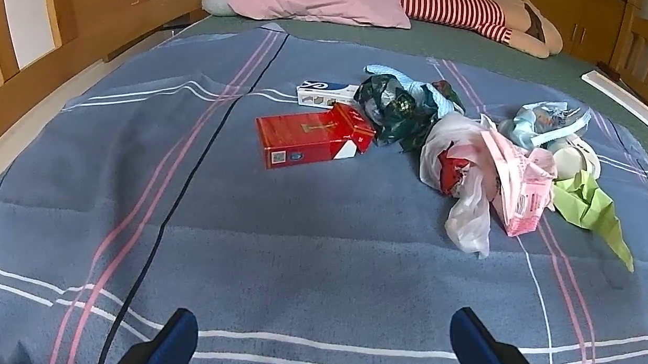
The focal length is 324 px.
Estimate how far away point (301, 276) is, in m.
0.20
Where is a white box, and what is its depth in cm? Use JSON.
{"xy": [326, 93], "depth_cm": 34.8}
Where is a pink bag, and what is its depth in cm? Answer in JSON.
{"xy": [519, 184], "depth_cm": 20.1}
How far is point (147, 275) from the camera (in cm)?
19.3
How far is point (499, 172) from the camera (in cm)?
20.0
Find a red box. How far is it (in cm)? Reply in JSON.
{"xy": [310, 137], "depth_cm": 28.0}
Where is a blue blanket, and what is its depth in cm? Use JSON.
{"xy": [283, 253], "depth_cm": 21.5}
